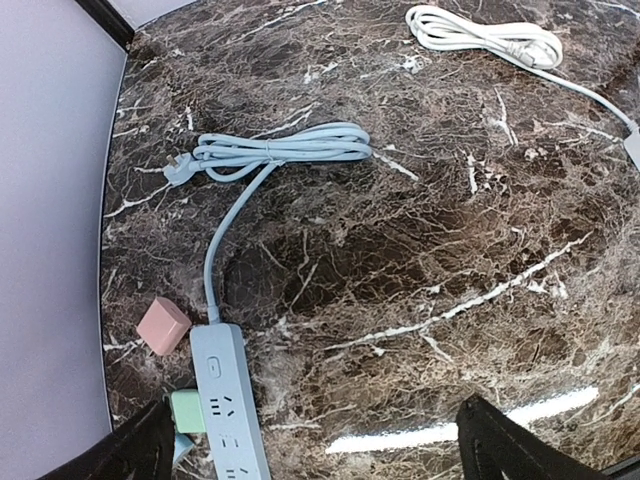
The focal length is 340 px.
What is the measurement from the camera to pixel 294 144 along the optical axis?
0.960 ft

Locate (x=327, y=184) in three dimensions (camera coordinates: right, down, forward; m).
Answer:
(0.015, -0.053, 0.322)

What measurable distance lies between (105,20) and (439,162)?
582 mm

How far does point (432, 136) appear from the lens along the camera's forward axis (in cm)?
31.0

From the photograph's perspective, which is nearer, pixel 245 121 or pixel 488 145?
pixel 488 145

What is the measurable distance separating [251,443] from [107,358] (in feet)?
0.675

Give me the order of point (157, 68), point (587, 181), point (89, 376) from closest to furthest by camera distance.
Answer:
point (587, 181)
point (89, 376)
point (157, 68)

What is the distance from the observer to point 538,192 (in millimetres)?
276

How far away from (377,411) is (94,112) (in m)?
0.545

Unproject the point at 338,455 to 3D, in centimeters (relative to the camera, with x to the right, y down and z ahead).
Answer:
(2.4, 19.1, 26.5)

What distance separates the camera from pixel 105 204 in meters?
0.383

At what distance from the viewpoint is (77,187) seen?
0.388 metres

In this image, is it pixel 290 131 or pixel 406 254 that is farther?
pixel 290 131

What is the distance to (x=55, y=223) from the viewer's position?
34.4cm

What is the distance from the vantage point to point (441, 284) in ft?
0.920

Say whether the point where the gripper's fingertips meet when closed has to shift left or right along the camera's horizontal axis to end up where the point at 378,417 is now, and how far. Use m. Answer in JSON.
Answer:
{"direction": "right", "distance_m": 0.055}

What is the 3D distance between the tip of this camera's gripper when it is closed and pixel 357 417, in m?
0.207

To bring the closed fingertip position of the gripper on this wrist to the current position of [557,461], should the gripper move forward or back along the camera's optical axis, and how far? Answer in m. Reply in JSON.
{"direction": "back", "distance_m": 0.042}

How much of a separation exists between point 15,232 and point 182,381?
25.2cm

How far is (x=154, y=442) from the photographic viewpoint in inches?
3.03

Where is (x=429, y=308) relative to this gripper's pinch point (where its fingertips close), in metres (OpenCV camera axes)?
(0.098, 0.004, 0.186)

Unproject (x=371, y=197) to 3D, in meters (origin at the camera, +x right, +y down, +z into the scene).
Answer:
(0.055, -0.040, 0.310)

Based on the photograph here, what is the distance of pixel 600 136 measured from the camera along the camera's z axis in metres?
0.269

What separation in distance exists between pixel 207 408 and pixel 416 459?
0.627ft

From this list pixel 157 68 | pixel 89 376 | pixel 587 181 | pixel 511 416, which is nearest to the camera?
pixel 511 416

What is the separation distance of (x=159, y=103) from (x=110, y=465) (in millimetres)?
442
